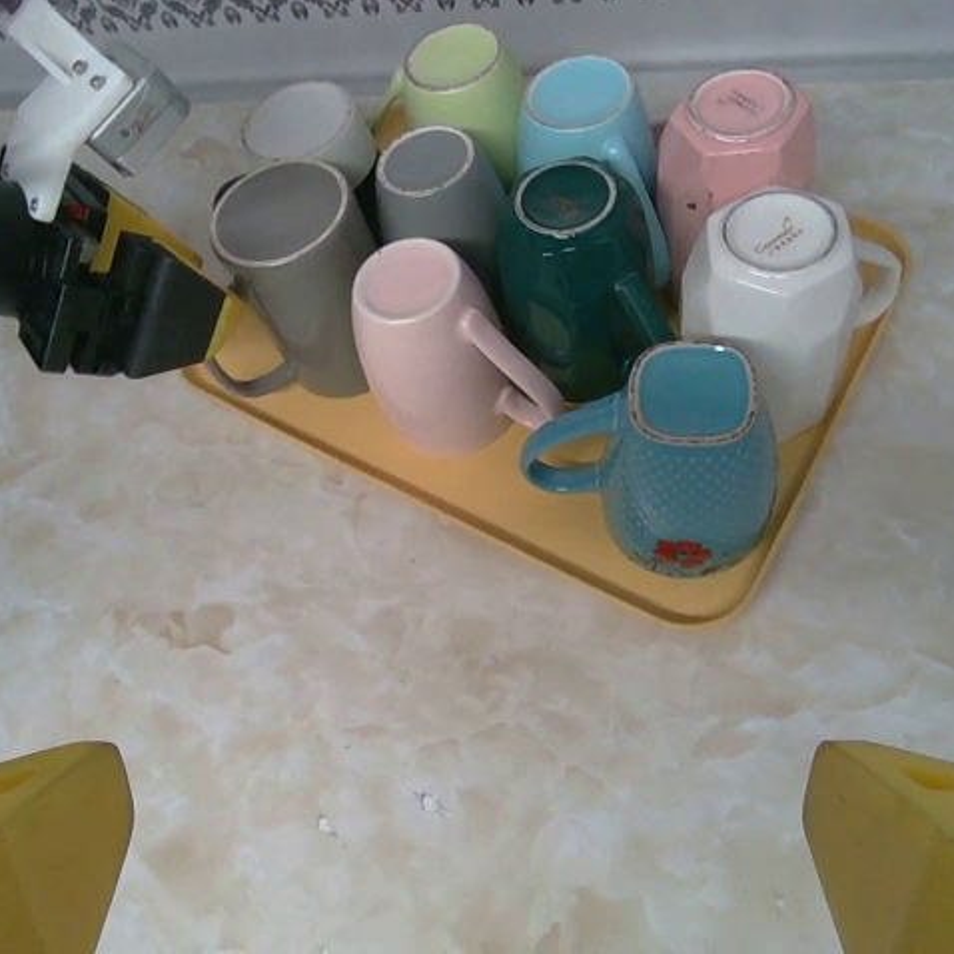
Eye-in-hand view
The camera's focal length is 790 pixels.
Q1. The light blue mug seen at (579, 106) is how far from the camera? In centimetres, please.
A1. 39.9 centimeters

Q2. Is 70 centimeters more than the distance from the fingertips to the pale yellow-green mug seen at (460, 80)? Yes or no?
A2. Yes

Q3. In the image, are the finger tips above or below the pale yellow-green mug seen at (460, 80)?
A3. Below

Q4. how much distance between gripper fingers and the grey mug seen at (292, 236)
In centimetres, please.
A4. 34.2 centimeters

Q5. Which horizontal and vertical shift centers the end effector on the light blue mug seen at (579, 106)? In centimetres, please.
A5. 6.0 centimeters right, then 7.2 centimeters up

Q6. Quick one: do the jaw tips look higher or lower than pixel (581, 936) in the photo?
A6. Higher

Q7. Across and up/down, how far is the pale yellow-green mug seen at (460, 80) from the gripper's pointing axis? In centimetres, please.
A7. 0.1 centimeters left, then 8.5 centimeters up

